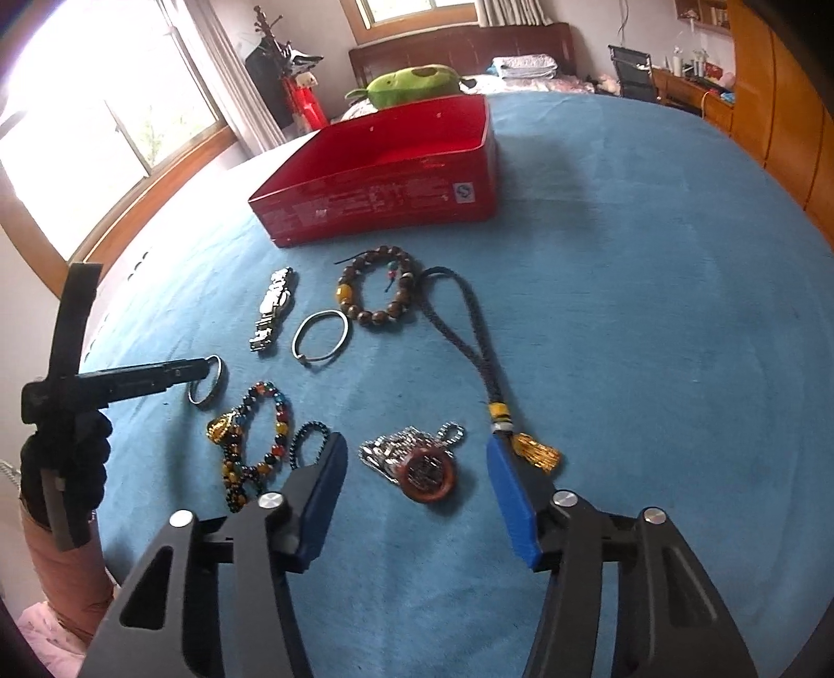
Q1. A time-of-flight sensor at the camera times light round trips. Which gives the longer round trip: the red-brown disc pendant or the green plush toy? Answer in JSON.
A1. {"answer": "the green plush toy"}

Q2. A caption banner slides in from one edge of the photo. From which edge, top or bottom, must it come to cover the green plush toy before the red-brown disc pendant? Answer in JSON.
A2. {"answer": "top"}

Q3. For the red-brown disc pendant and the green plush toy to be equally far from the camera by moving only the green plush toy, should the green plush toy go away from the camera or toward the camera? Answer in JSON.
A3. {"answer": "toward the camera"}

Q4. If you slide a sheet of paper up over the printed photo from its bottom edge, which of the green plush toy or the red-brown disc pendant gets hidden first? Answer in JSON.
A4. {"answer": "the red-brown disc pendant"}

